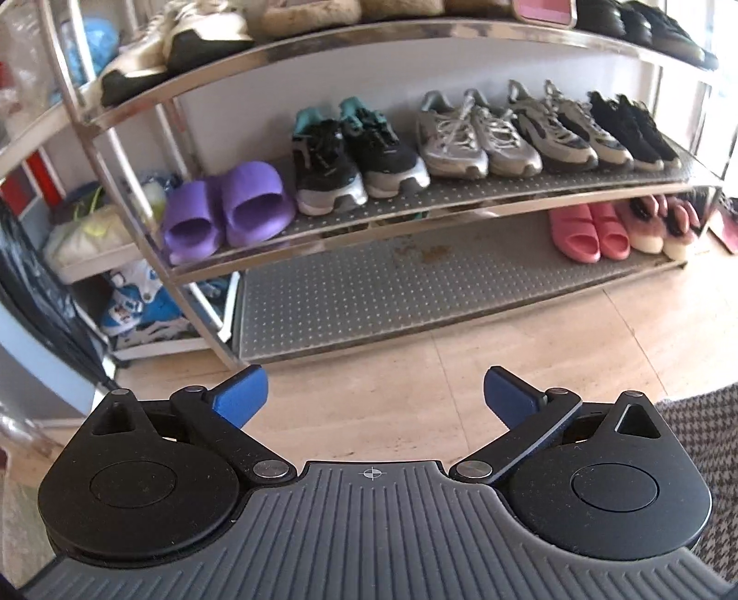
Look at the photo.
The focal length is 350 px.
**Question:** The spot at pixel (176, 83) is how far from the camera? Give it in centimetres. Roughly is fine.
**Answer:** 26

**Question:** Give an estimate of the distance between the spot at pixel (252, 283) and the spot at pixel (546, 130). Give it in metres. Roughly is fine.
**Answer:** 0.72

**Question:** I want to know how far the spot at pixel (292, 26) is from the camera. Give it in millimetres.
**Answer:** 286

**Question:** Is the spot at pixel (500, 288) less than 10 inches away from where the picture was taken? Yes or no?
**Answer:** No.

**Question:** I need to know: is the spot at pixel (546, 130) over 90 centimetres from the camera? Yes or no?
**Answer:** No.

